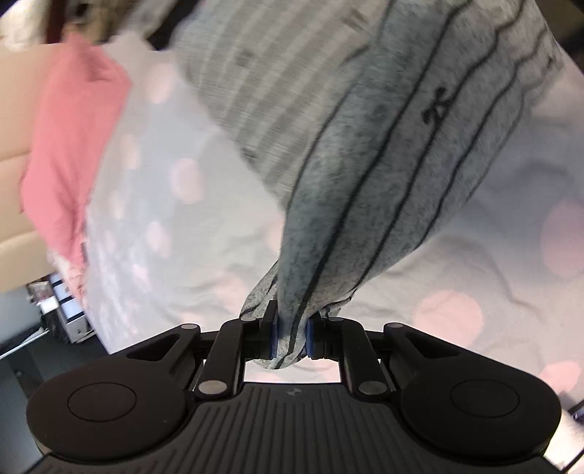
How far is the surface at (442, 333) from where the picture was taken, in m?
0.177 metres

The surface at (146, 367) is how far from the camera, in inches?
2.5 inches

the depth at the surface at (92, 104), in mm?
375 millimetres

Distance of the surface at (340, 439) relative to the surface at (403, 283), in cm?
15.4 centimetres

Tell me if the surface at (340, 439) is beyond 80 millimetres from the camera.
No

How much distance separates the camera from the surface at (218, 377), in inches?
2.6 inches

